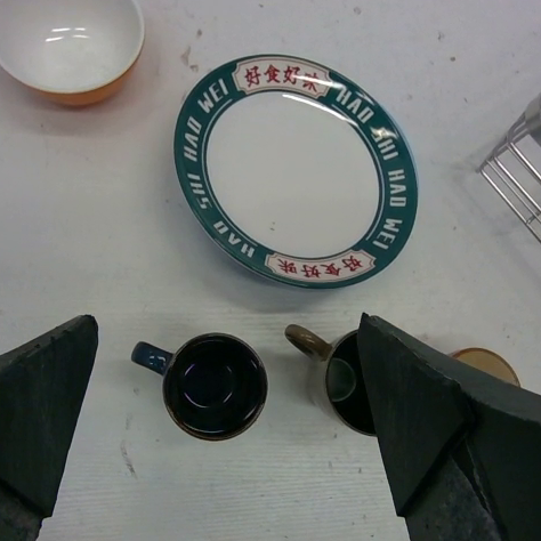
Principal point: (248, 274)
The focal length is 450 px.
Along the camera's axes (x forward, y left, z up), how many cm is the brown handle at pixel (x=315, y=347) from the gripper's fingertips in x, in y, and in z? Make each value positive if it lies on that axis's positive side of the fingertips.
Answer:
[13.7, -5.1, -2.3]
camera frame (x forward, y left, z up): where is the black mug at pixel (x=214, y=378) relative to the fingertip point, in cm?
Answer:
[18.2, 1.7, -5.3]
